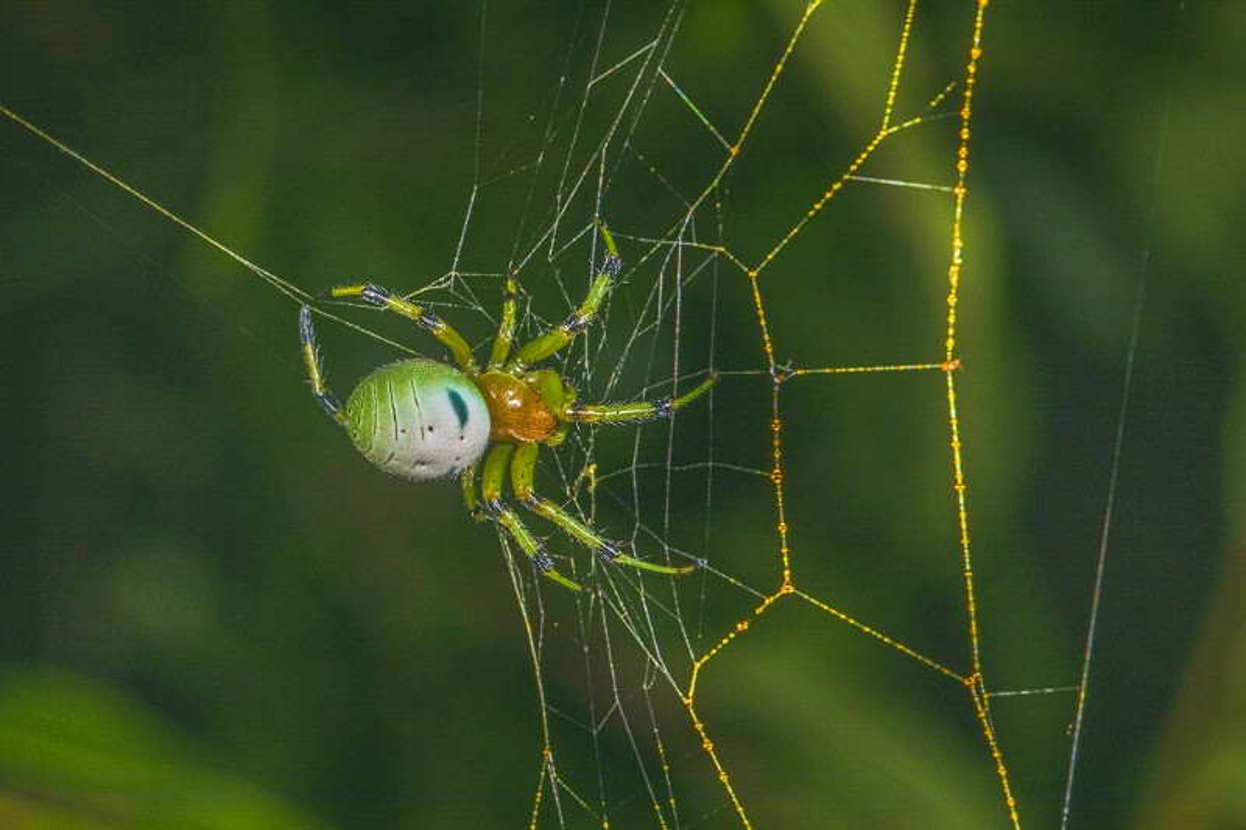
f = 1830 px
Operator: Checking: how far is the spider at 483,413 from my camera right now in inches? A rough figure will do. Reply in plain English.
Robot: 3 inches, roughly.
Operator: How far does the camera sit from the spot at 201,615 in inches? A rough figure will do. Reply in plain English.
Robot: It's roughly 4 inches from the lens.
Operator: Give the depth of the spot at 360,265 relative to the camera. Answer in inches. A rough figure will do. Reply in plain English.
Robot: Looks like 4 inches.
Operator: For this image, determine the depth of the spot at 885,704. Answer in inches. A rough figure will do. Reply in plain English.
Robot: I'd estimate 4 inches.
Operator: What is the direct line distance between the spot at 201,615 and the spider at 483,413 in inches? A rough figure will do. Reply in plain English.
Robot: roughly 1 inch
